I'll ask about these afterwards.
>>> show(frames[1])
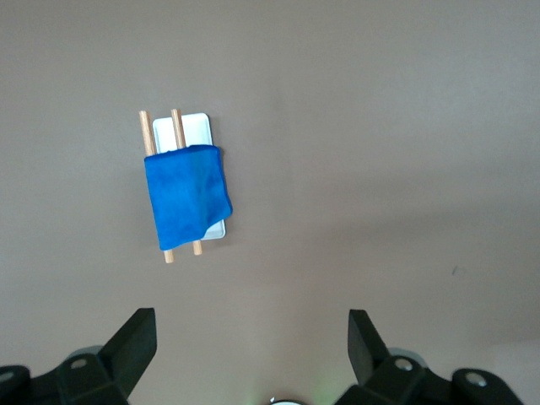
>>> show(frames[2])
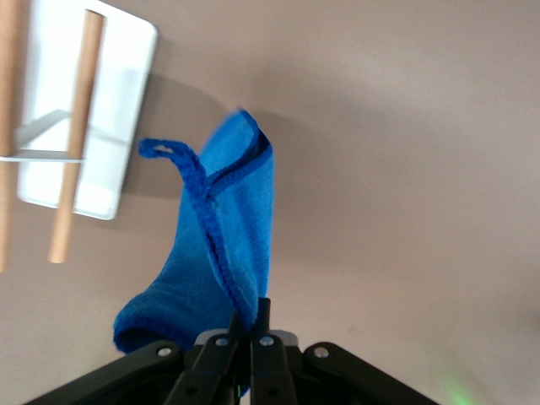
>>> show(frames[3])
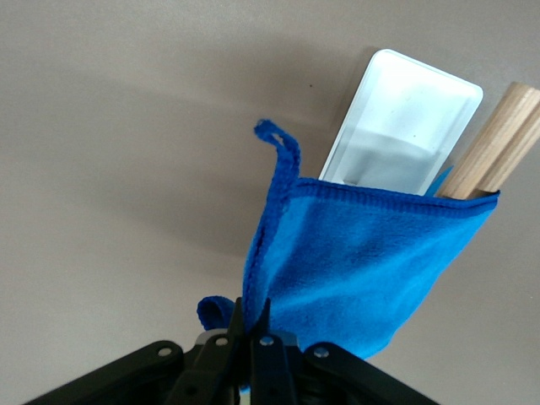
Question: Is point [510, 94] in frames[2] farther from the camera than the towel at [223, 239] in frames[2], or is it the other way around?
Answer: point [510, 94] in frames[2]

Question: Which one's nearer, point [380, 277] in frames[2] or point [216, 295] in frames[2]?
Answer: point [216, 295] in frames[2]

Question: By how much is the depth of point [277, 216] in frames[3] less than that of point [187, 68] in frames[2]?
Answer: 234 mm

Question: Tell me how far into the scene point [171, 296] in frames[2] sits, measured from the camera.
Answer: approximately 199 mm

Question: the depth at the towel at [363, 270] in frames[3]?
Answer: approximately 167 mm

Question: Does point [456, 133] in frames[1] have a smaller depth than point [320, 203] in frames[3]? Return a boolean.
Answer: false

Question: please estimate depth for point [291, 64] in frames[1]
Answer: approximately 602 mm

